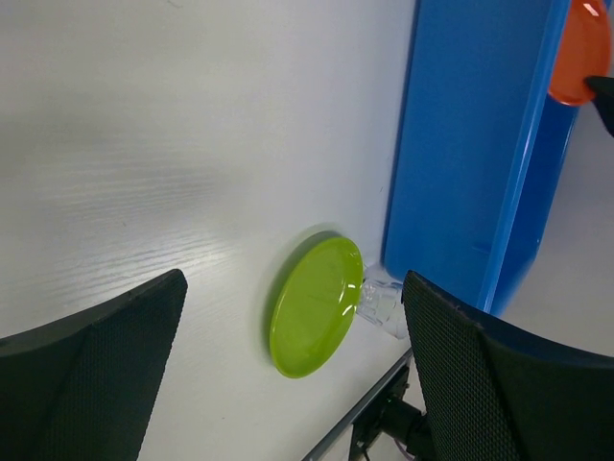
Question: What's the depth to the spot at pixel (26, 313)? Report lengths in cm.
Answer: 19 cm

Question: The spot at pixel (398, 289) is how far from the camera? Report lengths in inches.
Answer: 18 in

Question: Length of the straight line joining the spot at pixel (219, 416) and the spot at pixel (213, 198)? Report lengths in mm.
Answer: 196 mm

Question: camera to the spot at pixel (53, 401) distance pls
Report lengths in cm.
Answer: 7 cm

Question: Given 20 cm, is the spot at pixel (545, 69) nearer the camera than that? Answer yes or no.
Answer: no

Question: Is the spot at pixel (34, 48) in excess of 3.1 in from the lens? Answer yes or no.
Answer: yes

